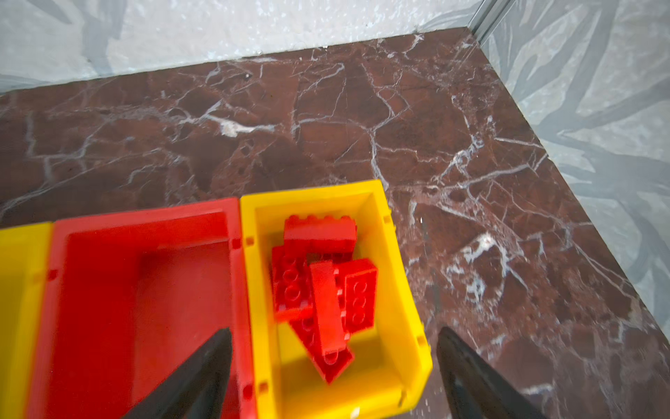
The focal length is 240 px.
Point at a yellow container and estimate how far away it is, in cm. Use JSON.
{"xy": [378, 389], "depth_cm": 19.7}
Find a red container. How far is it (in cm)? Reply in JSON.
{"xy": [145, 288], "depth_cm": 22.0}
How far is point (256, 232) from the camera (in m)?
0.18
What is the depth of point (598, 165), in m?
0.35
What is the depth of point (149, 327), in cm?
21.1
